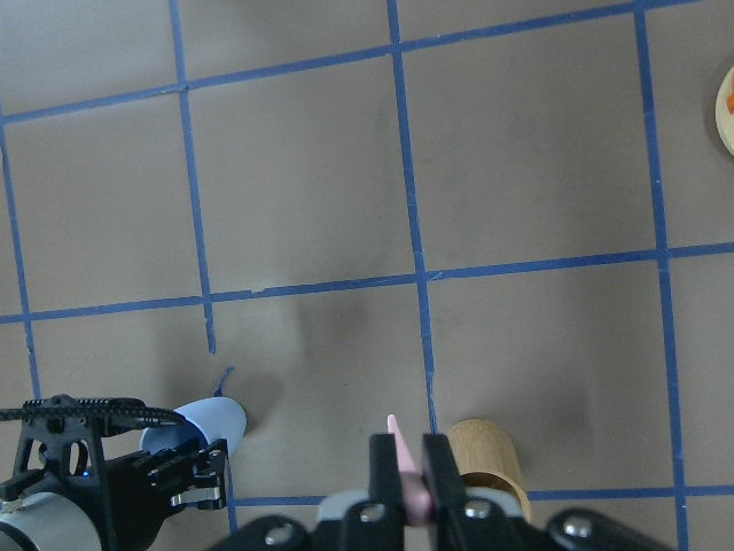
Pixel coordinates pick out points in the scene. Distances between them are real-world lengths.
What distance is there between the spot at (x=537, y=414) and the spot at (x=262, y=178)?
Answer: Roughly 38.7 cm in a straight line.
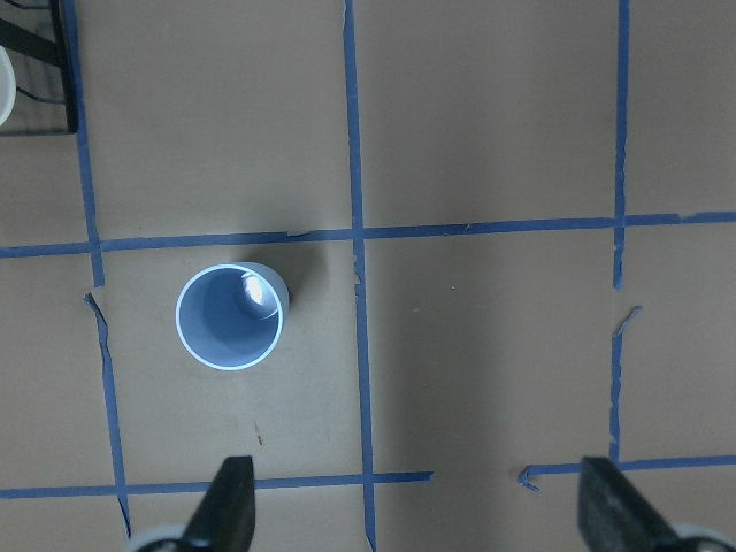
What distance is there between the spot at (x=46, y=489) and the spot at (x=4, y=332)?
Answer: Roughly 15.9 cm in a straight line.
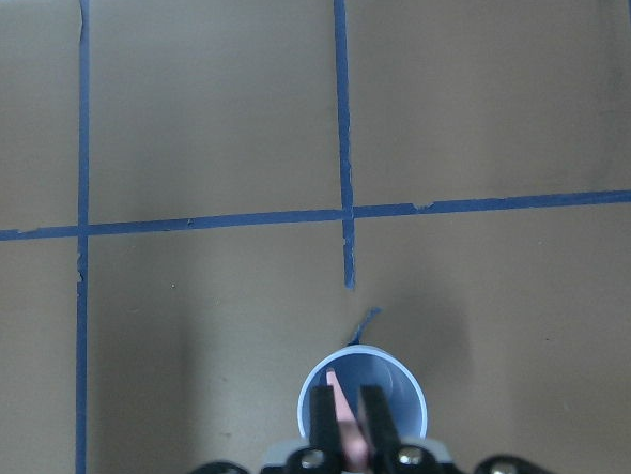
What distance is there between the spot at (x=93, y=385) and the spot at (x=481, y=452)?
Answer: Roughly 33.0 cm in a straight line.
